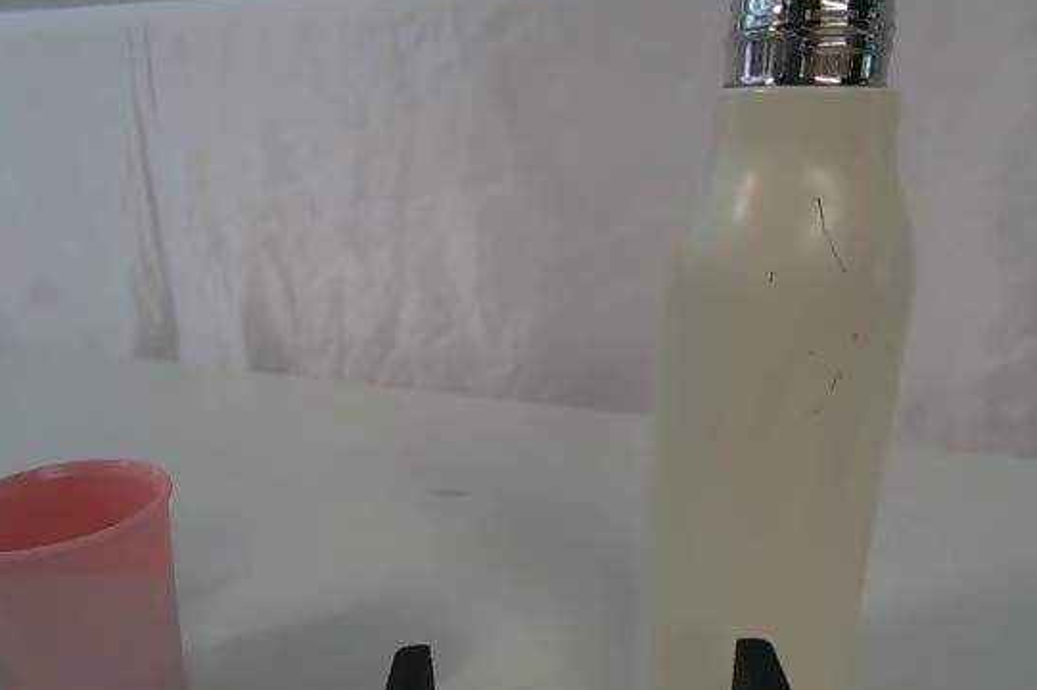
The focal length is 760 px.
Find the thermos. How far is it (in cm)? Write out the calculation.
Location: (777, 413)
Edge pixels: (660, 366), (894, 404)
Apparent size = sqrt((894 - 660)^2 + (404 - 366)^2) = 237 px
Real size: about 5.9 cm
Distance from the camera = focal length * real size / apparent size = 760 * 5.9 / 237 = 18.9 cm
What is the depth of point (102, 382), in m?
0.662
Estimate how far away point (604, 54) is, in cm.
54.4
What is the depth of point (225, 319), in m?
0.728
